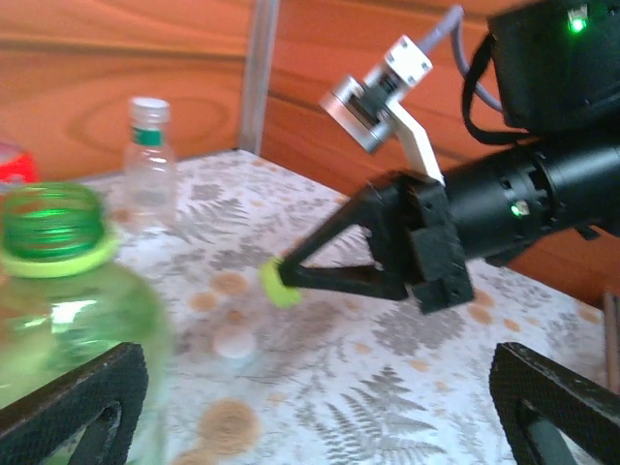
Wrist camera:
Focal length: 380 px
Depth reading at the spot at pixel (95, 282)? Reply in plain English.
113 millimeters.
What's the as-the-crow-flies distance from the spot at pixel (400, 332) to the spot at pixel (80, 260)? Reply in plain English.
They're about 362 millimeters apart.
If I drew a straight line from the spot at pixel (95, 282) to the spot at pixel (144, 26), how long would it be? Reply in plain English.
Just about 626 millimeters.
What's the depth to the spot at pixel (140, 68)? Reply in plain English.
That's 622 millimeters.
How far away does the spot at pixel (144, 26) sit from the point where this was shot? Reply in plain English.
597 millimeters.
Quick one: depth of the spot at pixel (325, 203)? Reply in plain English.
About 667 millimeters from the camera.
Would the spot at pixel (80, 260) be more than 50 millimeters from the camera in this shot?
Yes
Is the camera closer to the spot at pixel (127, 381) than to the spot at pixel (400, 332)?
Yes
